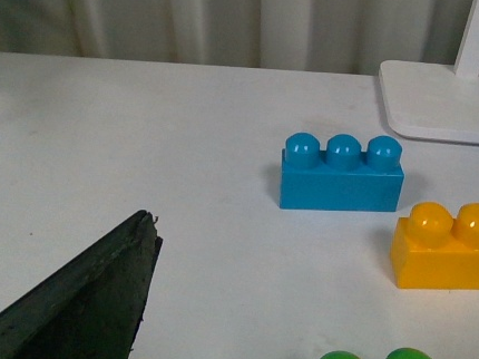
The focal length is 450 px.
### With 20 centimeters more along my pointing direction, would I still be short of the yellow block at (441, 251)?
nope

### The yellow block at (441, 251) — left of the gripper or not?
nope

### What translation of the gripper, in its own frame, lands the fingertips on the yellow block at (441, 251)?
right: 8.4 centimeters / down: 13.3 centimeters / forward: 13.2 centimeters

